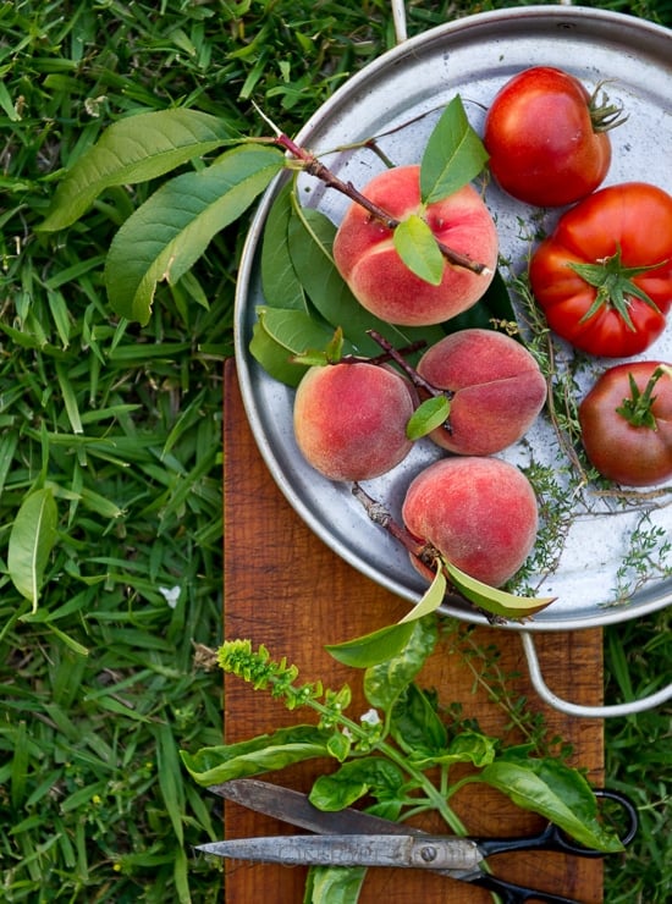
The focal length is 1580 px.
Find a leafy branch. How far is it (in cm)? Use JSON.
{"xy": [224, 193], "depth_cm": 71.2}
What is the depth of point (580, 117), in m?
0.739
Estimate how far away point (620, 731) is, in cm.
84.4
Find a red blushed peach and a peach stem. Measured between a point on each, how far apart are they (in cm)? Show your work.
Red blushed peach: at (390, 270), depth ≈ 71.1 cm
Peach stem: at (364, 202), depth ≈ 71.1 cm
Offset in the image plane ≈ 3.3 cm
Depth offset = 71.1 − 71.1 = 0.0 cm
Straight-line distance = √(offset in the image plane² + depth offset²) = √(3.3² + 0.0²) = 3.3 cm
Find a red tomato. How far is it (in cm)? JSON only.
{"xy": [549, 137], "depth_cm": 73.5}
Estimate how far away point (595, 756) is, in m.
0.819
